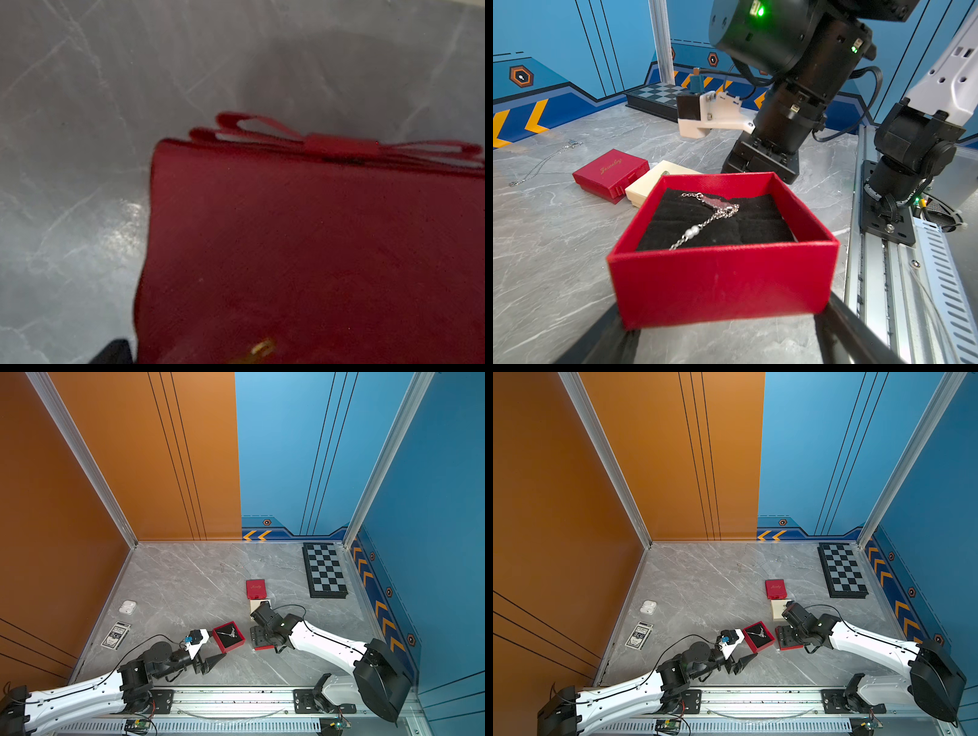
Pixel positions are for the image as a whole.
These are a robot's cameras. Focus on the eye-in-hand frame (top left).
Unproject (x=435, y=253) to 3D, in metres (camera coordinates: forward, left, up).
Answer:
(0.082, -0.036, -0.012)

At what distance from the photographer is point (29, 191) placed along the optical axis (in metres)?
0.174

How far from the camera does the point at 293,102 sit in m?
0.137

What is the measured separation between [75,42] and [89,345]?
0.096m

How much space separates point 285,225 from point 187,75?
0.244 feet

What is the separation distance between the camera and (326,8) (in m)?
0.127

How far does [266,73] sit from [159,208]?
61 millimetres

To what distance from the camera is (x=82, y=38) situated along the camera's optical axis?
155 mm

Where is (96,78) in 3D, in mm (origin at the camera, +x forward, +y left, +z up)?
(157, 46, 33)

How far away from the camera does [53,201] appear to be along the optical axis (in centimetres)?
17.2

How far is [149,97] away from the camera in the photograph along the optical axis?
0.152 meters

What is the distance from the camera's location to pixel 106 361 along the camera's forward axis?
0.324 ft

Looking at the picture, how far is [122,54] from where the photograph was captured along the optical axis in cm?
15.2

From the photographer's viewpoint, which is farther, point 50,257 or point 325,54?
point 50,257

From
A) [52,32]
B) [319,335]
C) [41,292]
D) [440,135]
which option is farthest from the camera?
[41,292]

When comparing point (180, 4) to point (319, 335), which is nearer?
point (319, 335)

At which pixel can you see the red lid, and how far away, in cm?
(340, 305), 8.8 cm
